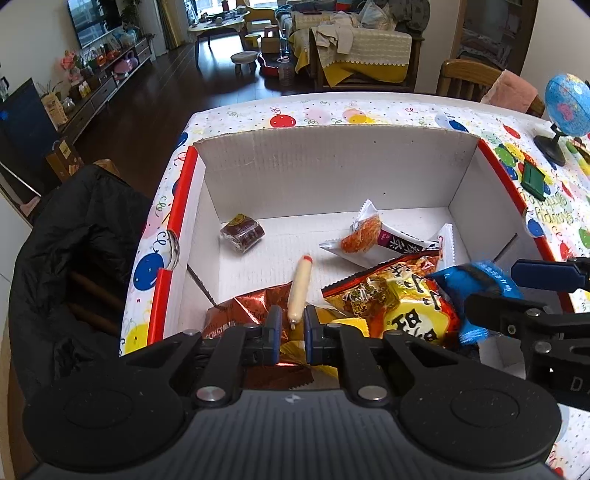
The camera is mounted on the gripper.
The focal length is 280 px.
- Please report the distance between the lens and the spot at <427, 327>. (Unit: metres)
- About 0.166 metres.
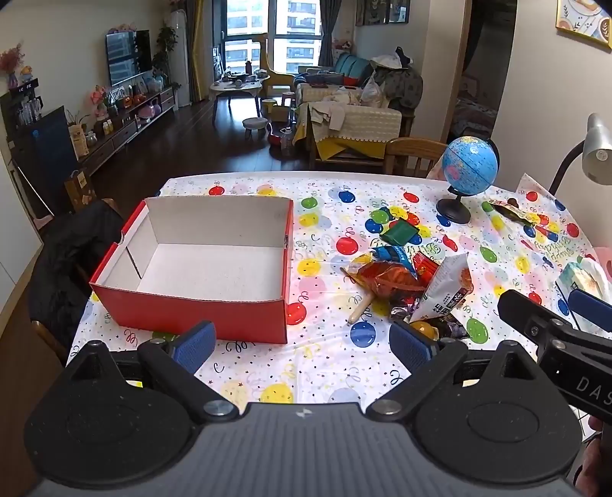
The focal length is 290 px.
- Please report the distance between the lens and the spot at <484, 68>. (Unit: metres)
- About 3.236 metres.
